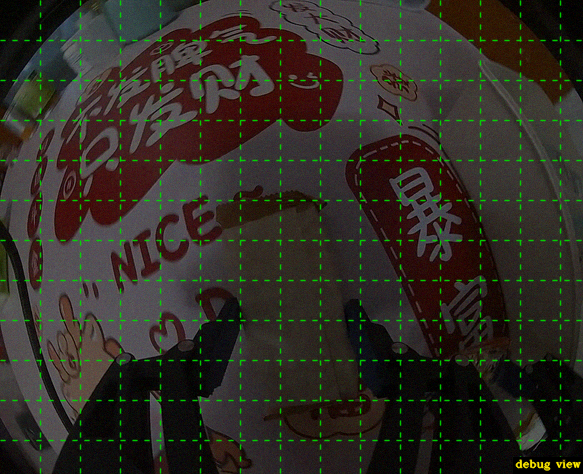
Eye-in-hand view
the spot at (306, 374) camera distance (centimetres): 10.5
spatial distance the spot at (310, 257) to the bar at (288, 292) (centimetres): 2.1
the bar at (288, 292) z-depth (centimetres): 11.3
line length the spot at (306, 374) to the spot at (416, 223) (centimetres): 11.7
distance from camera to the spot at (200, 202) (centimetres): 13.5
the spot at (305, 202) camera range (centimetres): 12.0
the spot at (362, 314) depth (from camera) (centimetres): 10.0
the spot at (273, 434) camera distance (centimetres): 11.1
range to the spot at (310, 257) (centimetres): 11.5
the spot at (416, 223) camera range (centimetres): 13.4
